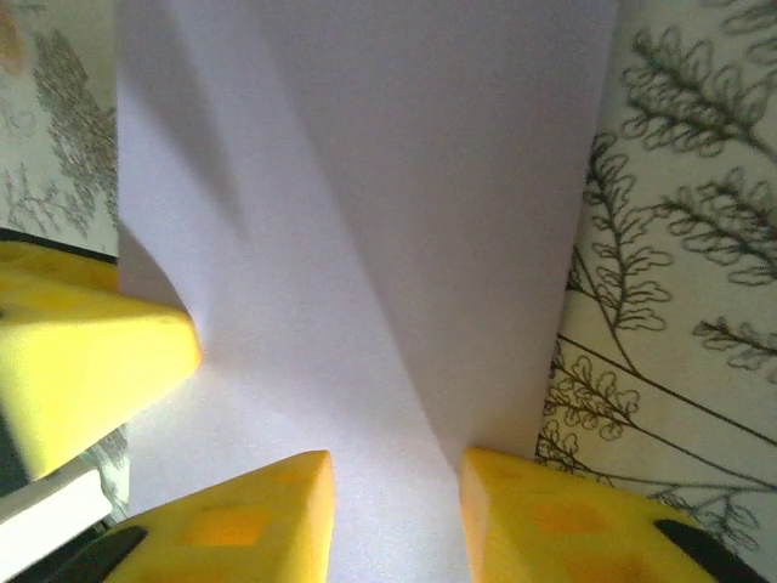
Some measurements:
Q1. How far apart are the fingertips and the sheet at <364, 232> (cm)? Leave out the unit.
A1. 4.7

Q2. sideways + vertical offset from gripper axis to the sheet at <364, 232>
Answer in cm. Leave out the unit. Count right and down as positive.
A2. [-0.6, -4.6]

